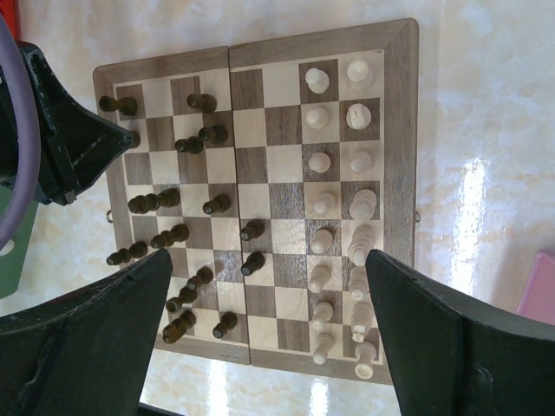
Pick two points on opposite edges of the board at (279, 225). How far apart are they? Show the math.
Real span ≈ 28.8 cm
Edges: (254, 42), (299, 371)
Apparent span = √((299 - 254)² + (371 - 42)²) = 332 px
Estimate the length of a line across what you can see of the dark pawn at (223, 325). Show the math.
Real span ≈ 2.8 cm
Edges: (213, 336), (235, 314)
Apparent span = √((235 - 213)² + (336 - 314)²) = 31 px
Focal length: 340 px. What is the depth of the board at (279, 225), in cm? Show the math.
Distance from the camera = focal length × real span / apparent span = 340 × 28.8 / 332 = 29.5 cm
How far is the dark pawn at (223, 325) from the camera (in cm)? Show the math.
Distance from the camera = focal length × real span / apparent span = 340 × 2.8 / 31 = 30.7 cm
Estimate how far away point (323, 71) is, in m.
0.26
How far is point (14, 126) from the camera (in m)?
0.19
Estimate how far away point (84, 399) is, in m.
0.08
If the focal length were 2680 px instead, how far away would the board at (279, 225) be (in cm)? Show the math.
Distance from the camera = focal length × real span / apparent span = 2680 × 28.8 / 332 = 232.5 cm
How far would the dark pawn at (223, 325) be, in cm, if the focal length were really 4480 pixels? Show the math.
Distance from the camera = focal length × real span / apparent span = 4480 × 2.8 / 31 = 404.6 cm
